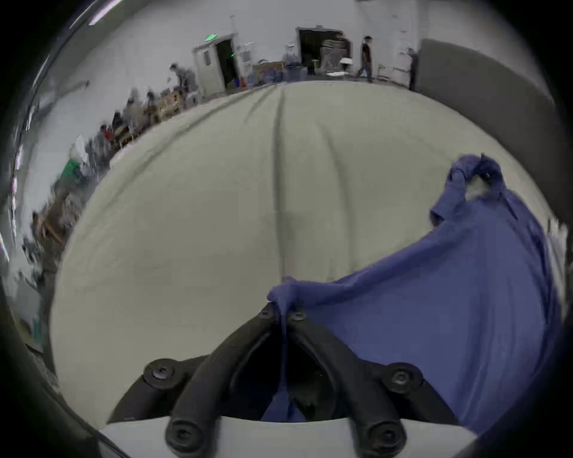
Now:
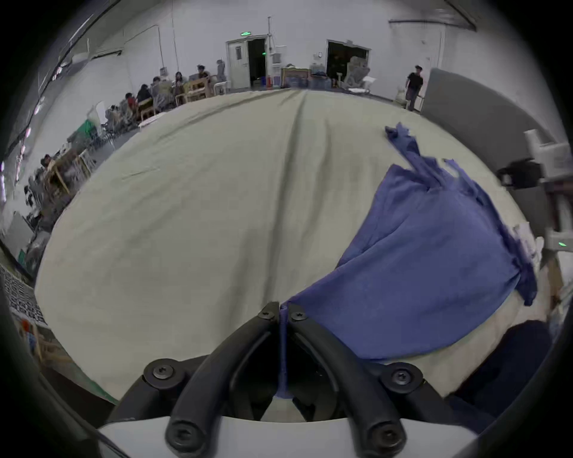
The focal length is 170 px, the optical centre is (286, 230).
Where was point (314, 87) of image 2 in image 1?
[289, 79]
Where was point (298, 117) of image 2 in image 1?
[272, 138]
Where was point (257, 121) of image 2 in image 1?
[208, 161]
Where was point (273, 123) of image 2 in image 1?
[231, 163]
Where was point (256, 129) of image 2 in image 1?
[204, 187]
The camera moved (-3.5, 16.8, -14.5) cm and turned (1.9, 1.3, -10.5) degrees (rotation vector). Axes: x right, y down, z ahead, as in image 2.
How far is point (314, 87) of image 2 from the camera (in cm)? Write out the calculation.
Match in image 1: (289, 79)
Lens distortion: too large to triangulate
Estimated depth ≈ 431.6 cm
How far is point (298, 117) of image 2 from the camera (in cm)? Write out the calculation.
Match in image 1: (272, 138)
Lens distortion: too large to triangulate
Estimated depth ≈ 42.0 cm
